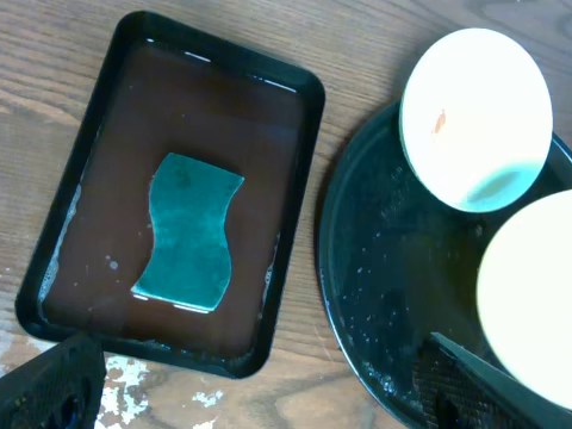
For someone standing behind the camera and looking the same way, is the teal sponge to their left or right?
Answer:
left
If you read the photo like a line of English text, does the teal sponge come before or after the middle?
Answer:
before
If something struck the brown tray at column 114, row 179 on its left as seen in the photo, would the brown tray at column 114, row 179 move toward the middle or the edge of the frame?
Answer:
the middle
